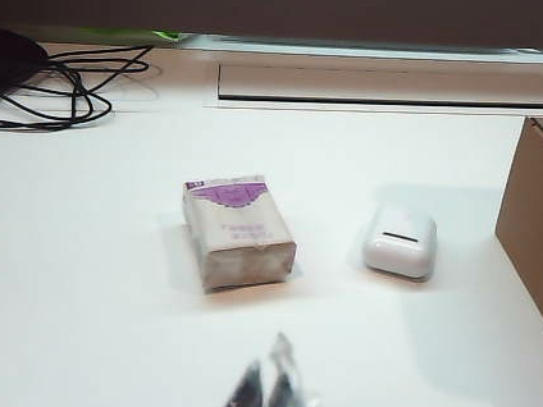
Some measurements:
**Question:** Which of the gripper's sides, left or right, faces the white-and-purple block seen at column 236, row 229 from the wrist camera's view?
(a) right
(b) left
**Answer:** (b)

**Question:** Select true or false: in the wrist camera view, the gripper is to the right of the white-and-purple block seen at column 236, row 229.
(a) false
(b) true
**Answer:** (b)

